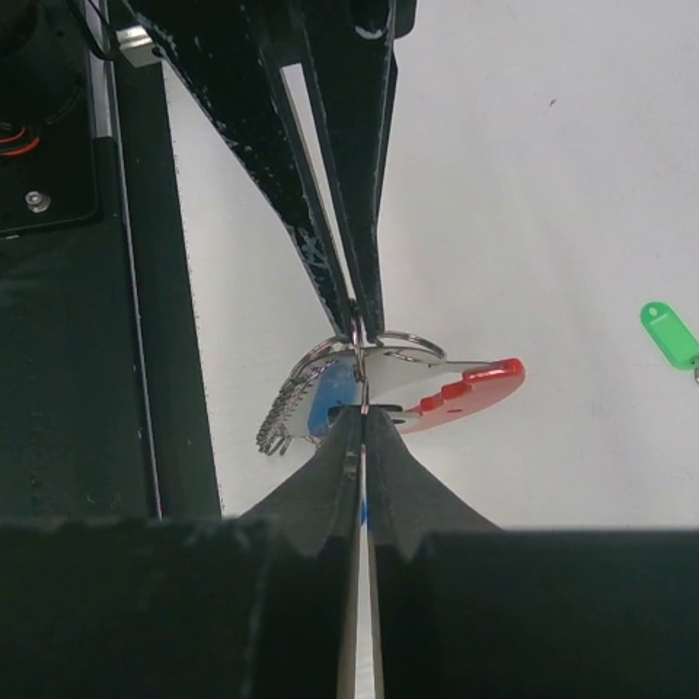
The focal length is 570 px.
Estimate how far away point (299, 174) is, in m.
0.119
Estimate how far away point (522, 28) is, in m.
0.428
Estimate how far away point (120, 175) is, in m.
0.372
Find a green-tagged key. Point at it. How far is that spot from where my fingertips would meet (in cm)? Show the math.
Where the fingertips would meet: pixel (363, 424), depth: about 14.9 cm
Green-tagged key: pixel (679, 345), depth: about 35.3 cm
Ahead = object depth - fingertip depth = 35.3 - 14.9 = 20.4 cm
Right of the fingertips: about 19.5 cm
Down from the fingertips: about -2.5 cm
Straight-line distance = sqrt(ahead^2 + right^2 + down^2) = sqrt(20.4^2 + 19.5^2 + (-2.5)^2) = 28.3 cm
